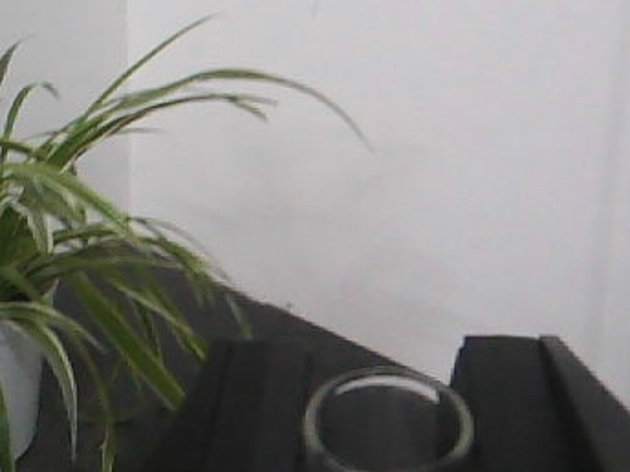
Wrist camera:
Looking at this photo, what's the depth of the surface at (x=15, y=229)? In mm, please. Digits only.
641
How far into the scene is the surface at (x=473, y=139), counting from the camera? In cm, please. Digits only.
75.7
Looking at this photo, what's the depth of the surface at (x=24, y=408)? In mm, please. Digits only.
719
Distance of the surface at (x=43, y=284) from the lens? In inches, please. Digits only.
27.1
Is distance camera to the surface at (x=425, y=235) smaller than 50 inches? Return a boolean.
True
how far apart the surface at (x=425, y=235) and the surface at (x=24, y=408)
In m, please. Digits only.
0.358
